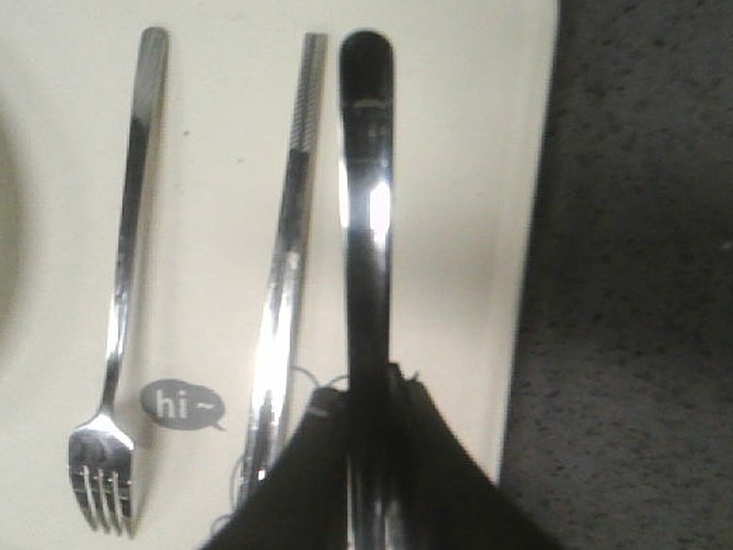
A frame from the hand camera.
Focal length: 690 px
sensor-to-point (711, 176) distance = 22.1 cm
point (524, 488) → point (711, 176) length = 11.8 cm
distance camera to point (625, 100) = 22.3 cm
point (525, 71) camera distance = 22.2 cm
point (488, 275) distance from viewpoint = 23.2 cm
